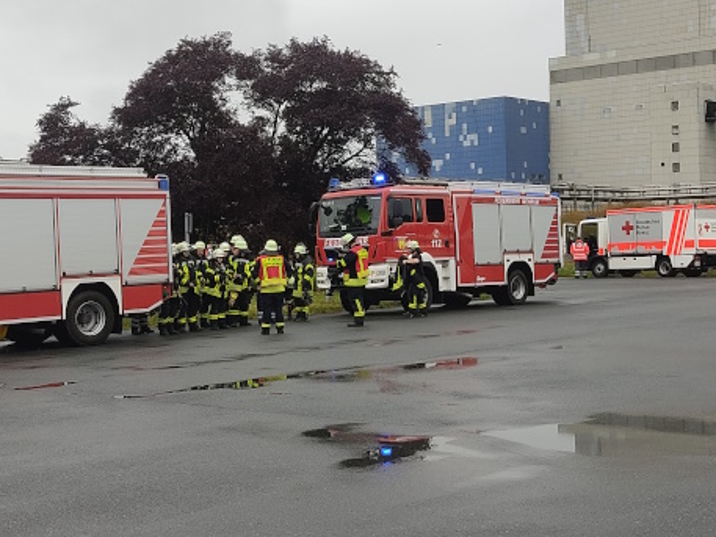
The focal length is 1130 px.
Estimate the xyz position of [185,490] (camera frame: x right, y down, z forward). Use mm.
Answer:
(-1047, 1357, 7008)

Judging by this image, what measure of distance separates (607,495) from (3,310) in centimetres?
1325

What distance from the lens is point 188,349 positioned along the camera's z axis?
688 inches

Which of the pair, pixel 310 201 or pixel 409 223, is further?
pixel 310 201

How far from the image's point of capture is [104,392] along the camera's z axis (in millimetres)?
12199

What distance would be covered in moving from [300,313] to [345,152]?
21.1 m

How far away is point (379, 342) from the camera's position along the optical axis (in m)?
17.7

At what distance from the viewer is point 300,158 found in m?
42.5

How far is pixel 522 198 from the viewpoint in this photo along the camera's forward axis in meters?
27.5

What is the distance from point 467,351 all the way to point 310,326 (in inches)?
261

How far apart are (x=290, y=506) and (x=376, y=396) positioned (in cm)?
467

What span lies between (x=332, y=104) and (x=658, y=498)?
36648 millimetres

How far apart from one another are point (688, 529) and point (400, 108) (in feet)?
125

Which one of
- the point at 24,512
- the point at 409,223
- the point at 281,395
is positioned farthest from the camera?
the point at 409,223

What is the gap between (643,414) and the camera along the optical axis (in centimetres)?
956

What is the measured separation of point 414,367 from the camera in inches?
545

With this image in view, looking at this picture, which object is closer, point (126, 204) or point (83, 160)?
point (126, 204)

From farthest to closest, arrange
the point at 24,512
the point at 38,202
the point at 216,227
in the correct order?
the point at 216,227, the point at 38,202, the point at 24,512

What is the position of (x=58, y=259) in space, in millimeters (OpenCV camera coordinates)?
(-4812, -158, 18521)

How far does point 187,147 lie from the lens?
42.3 m

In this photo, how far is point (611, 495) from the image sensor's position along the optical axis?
256 inches

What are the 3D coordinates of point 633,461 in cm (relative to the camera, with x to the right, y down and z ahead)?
(185, 129, 752)
